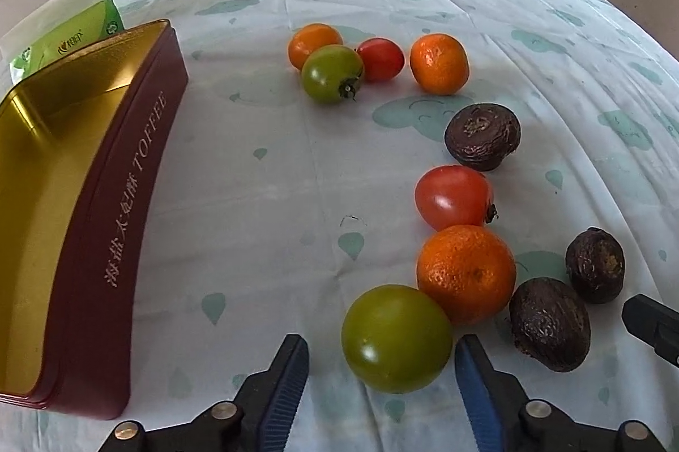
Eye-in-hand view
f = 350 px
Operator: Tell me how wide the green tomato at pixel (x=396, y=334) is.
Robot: ~36 millimeters
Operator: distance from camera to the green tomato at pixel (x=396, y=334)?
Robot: ~102 millimeters
